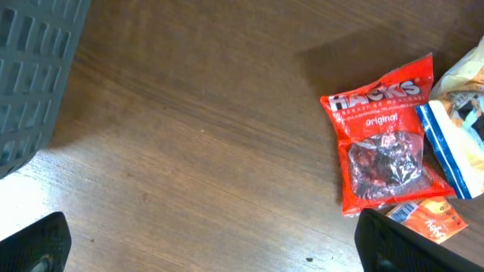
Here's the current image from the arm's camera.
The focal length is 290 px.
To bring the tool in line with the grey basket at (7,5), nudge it left.
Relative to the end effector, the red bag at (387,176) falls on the right.
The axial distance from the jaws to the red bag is 0.181 meters.
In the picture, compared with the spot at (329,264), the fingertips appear higher.
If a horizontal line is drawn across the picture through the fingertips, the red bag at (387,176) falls above it.
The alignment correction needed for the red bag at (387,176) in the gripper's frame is 0.183 meters right and 0.114 meters down.
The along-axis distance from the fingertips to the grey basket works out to 0.140 meters.
